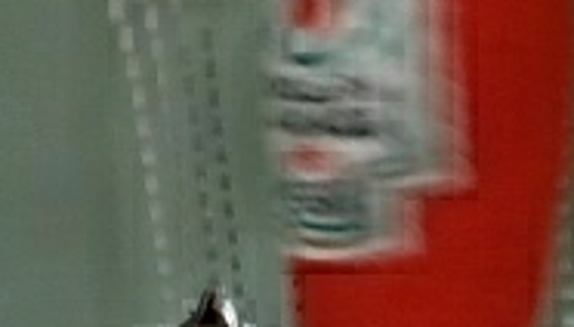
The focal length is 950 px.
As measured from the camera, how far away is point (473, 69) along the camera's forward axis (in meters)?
0.203

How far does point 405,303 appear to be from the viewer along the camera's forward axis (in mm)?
207

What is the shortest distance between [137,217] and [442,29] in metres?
0.091

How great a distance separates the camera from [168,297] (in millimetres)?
240

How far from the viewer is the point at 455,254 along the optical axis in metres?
0.206

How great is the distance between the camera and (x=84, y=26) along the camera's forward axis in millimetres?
236

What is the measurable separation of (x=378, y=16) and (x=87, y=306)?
106 millimetres

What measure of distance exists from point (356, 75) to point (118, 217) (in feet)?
0.249

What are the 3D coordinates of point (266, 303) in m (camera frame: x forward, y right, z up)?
(0.238, -0.005, -0.035)

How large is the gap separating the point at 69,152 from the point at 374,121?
0.271ft

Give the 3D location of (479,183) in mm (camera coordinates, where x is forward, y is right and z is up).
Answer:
(206, 41, -4)

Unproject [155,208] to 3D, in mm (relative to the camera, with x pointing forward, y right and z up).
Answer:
(239, -33, -11)

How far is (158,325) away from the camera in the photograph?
0.240 m

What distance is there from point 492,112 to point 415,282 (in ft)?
0.131

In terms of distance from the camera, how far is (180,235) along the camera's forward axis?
9.40 inches

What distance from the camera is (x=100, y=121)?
23.8cm

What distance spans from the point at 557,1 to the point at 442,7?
2.6 cm

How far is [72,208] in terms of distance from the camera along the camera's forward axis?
0.241 metres
